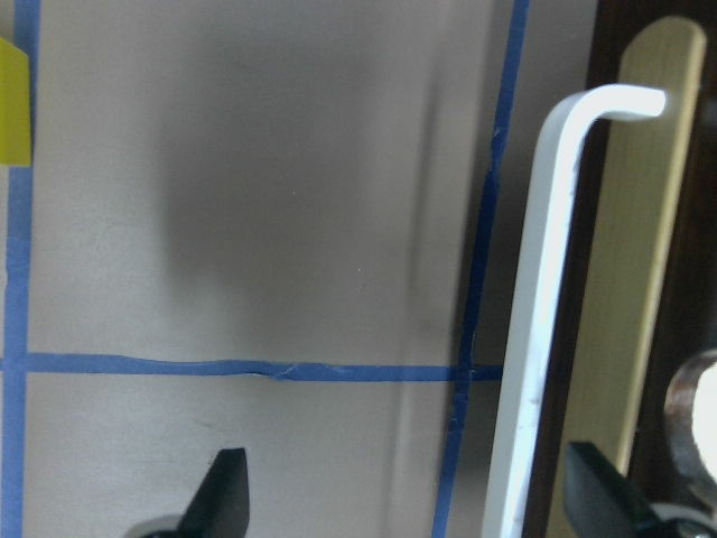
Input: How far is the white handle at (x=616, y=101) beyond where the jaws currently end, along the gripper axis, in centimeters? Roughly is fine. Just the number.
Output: 3
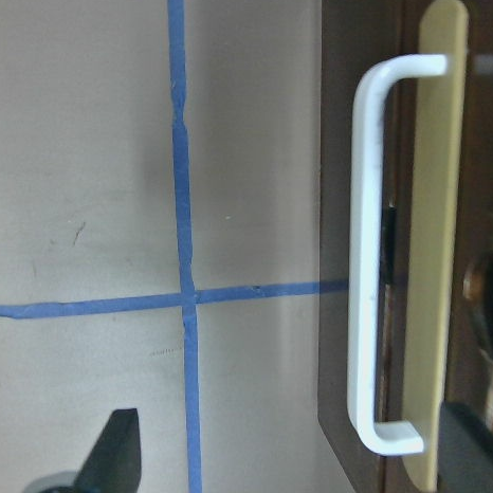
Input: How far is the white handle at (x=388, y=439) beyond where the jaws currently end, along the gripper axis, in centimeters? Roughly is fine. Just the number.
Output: 6
